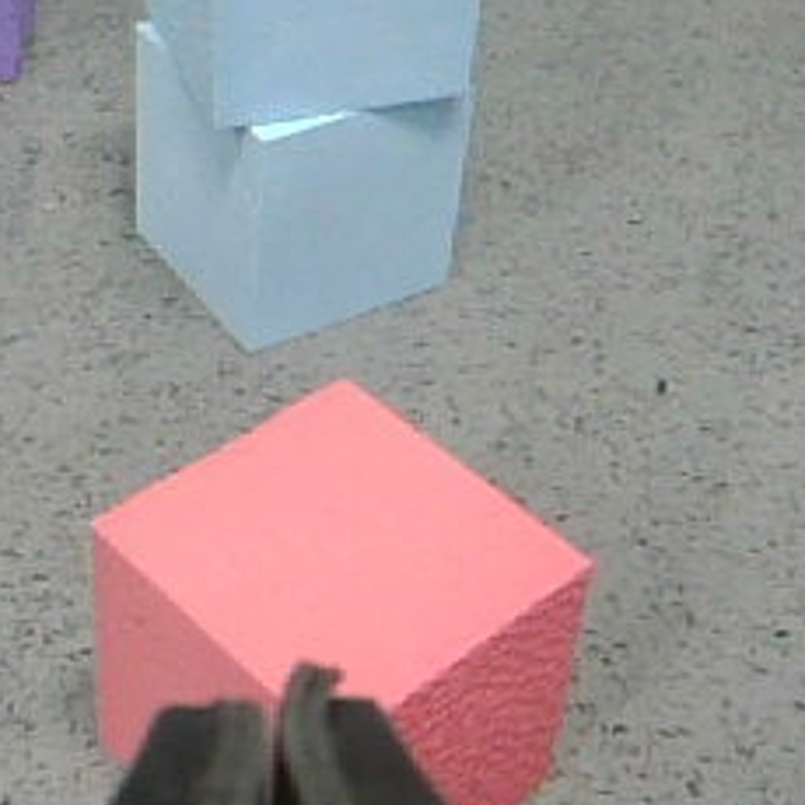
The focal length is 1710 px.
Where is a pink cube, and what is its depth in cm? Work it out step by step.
Position in the image: (327, 537)
Edges: (95, 544), (577, 636)
Size in pixels = sqrt((577 - 95)**2 + (636 - 544)**2) = 491 px
Real size ~ 8.4 cm
Depth = focal length * real size / size in pixels = 1710 * 8.4 / 491 = 29.3 cm
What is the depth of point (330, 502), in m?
0.29
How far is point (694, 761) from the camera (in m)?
0.33
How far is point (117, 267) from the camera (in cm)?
44.0
